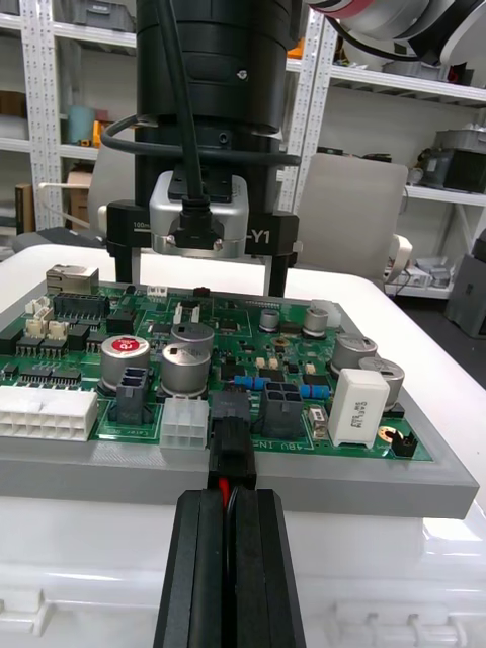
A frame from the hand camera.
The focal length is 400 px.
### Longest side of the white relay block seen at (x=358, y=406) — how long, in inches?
I make the white relay block seen at (x=358, y=406) about 0.9 inches.

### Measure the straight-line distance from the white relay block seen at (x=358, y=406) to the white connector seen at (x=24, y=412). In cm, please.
Somewhere around 10.1 centimetres.

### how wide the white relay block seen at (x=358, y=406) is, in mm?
Approximately 15 millimetres.

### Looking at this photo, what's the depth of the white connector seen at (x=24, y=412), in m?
The depth is 0.117 metres.

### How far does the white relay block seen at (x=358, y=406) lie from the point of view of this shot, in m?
Around 0.122 metres.

